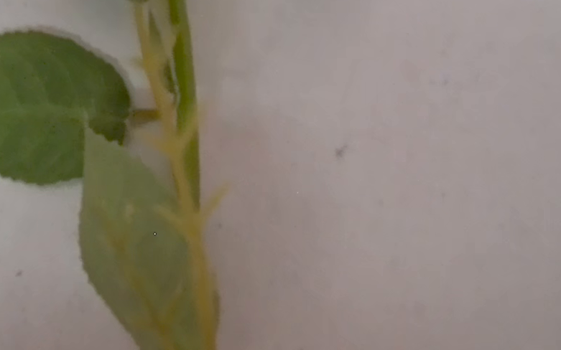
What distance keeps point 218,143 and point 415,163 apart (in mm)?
44

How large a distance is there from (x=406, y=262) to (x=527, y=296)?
2.6cm

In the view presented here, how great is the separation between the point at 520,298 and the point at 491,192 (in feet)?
0.07

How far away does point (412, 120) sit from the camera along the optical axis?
0.380ft

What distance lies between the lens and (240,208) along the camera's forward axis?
0.346 feet

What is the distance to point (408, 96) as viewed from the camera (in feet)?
0.38

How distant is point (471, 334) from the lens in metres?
0.11

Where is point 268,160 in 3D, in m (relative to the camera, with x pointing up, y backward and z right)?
(0.003, -0.108, -0.004)

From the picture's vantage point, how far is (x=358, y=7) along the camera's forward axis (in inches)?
4.70

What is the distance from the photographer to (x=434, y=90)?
118mm

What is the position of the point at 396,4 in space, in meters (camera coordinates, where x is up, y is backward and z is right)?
(0.037, -0.121, 0.026)

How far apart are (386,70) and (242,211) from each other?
0.149ft

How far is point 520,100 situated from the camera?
12.1 centimetres

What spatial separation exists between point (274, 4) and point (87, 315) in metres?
0.08

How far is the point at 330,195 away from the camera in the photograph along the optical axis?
109mm

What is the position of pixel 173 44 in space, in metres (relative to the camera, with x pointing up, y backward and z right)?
(0.026, -0.102, -0.024)

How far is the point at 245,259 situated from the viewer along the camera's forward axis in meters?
0.10

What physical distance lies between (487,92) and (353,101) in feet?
0.10
